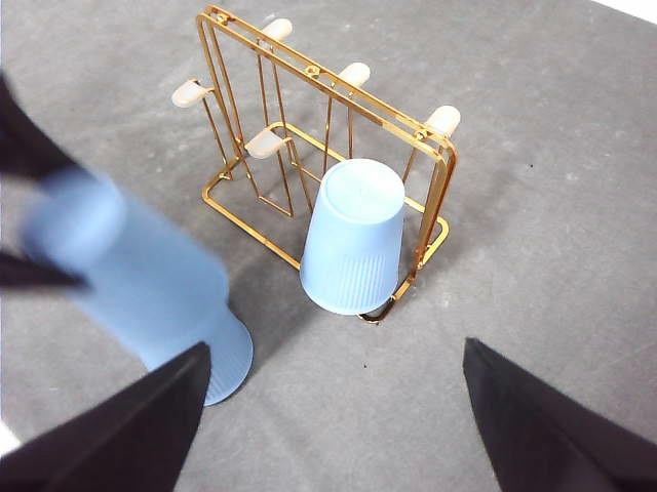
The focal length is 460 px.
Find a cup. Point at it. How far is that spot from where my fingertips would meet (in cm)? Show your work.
Where the fingertips would meet: pixel (340, 355), depth ≈ 12.3 cm
Cup: pixel (350, 261), depth ≈ 31.2 cm
Forward = object depth - fingertip depth = 31.2 - 12.3 = 18.9 cm
Right of the fingertips ≈ 0.8 cm
Down from the fingertips ≈ -1.8 cm
Distance = √(forward² + right² + down²) = √(18.9² + 0.8² + (-1.8)²) = 19.0 cm
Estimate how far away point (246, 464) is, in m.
0.36
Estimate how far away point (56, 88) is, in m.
0.56
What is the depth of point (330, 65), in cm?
56.6
